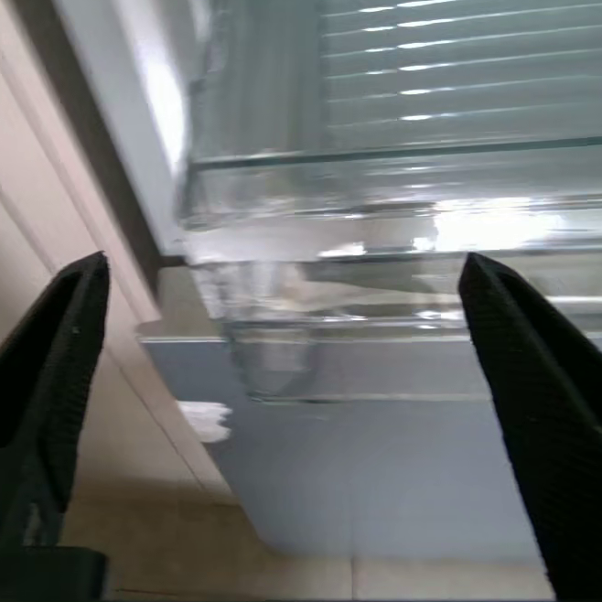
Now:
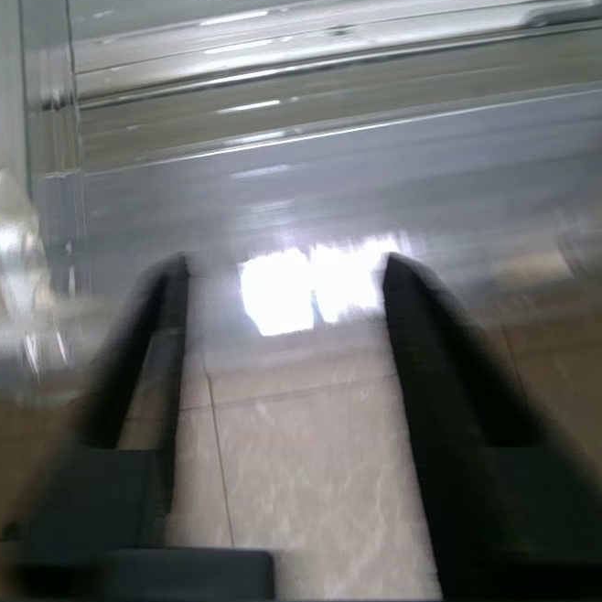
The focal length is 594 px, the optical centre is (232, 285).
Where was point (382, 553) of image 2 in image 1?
out of view
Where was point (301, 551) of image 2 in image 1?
out of view
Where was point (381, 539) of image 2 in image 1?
out of view
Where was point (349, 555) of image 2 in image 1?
out of view
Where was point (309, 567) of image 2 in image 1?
out of view
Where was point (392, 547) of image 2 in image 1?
out of view
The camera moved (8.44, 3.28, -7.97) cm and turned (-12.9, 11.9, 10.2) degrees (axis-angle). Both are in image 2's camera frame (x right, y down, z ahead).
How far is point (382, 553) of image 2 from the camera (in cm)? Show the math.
In image 1: out of view, so can't triangulate
Estimated depth: about 109.2 cm
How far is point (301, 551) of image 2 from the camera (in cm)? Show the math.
In image 1: out of view, so can't triangulate
Estimated depth: about 109.7 cm
